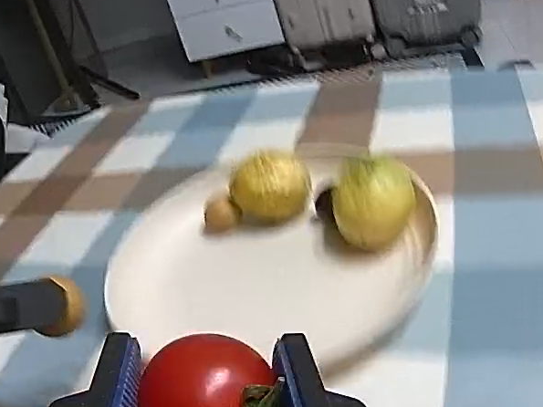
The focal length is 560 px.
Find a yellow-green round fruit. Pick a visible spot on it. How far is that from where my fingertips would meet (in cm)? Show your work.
Where the fingertips would meet: at (208, 370), depth ≈ 12.9 cm
Yellow-green round fruit: at (372, 200), depth ≈ 30.7 cm
Ahead = object depth - fingertip depth = 30.7 - 12.9 = 17.8 cm
Right of the fingertips ≈ 9.4 cm
Down from the fingertips ≈ -4.5 cm
Distance = sqrt(ahead^2 + right^2 + down^2) = sqrt(17.8^2 + 9.4^2 + (-4.5)^2) = 20.6 cm
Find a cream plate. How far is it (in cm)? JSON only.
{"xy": [256, 286], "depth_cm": 33.6}
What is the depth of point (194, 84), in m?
2.032
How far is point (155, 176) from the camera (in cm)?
50.5
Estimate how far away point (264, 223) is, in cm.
38.4
